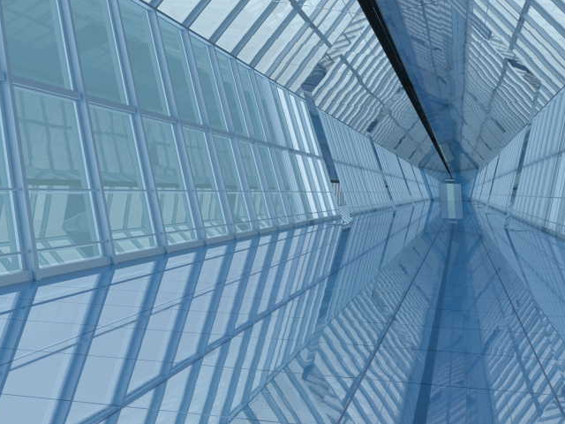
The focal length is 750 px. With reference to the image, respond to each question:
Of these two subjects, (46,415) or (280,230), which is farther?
(280,230)

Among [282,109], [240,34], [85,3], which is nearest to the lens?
[240,34]

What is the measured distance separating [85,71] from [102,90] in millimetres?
1987

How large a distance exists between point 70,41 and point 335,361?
292 inches

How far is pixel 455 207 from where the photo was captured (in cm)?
5985

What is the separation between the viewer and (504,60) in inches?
701

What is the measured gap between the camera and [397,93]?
2125 cm

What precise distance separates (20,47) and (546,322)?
37.2 meters

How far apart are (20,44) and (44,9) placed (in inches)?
88.4

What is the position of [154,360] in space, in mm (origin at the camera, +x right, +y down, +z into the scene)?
(-780, 838, 5056)

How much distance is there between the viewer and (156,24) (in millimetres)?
14817

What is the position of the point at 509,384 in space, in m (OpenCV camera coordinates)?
(1.24, 0.87, 4.76)

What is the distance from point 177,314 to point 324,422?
9.97ft

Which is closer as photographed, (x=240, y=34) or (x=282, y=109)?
(x=240, y=34)

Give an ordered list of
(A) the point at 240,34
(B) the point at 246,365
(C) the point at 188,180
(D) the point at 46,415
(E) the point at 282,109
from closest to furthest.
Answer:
1. (D) the point at 46,415
2. (B) the point at 246,365
3. (C) the point at 188,180
4. (A) the point at 240,34
5. (E) the point at 282,109

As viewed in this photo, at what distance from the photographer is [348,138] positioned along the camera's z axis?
42.1 metres

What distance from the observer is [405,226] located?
24.4 meters

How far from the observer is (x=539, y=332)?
6.46 metres

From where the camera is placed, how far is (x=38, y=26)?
38870 millimetres

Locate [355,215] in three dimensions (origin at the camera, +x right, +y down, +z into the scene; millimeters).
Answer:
(3149, 29, 34669)

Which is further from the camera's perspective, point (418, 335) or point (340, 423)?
point (418, 335)

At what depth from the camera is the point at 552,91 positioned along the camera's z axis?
23204 mm

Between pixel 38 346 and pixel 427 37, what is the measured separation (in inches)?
393
